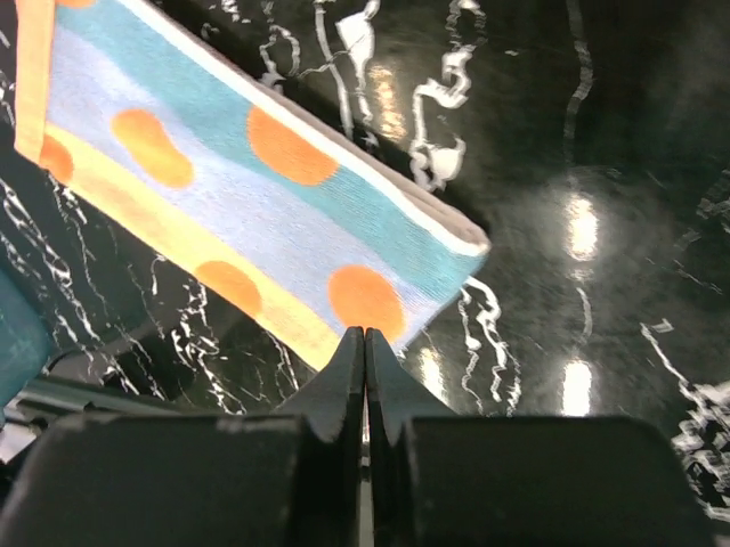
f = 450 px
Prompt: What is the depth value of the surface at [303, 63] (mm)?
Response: 194 mm.

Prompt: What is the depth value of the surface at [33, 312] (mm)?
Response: 415 mm.

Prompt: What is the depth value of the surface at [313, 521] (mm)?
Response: 47 mm.

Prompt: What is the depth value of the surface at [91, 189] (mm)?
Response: 258 mm.

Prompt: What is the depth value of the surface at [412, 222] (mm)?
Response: 193 mm.

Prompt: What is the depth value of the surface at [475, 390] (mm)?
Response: 254 mm.

